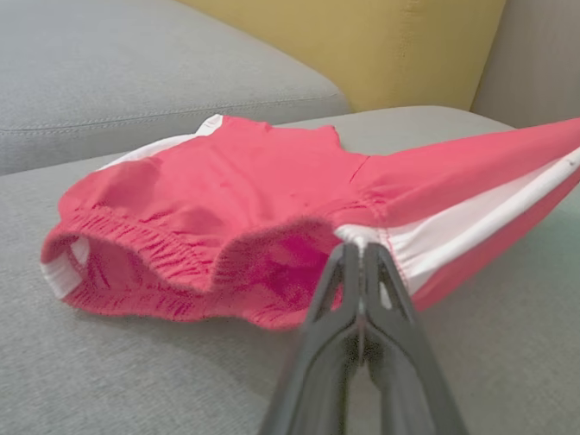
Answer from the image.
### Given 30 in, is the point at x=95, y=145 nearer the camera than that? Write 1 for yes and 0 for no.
1

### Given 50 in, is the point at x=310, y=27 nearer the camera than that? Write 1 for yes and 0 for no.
1

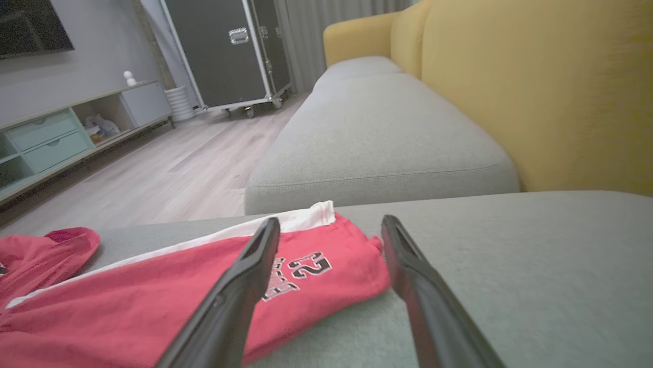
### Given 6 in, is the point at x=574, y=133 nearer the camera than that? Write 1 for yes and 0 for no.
0

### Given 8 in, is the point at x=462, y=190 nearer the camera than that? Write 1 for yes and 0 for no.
0

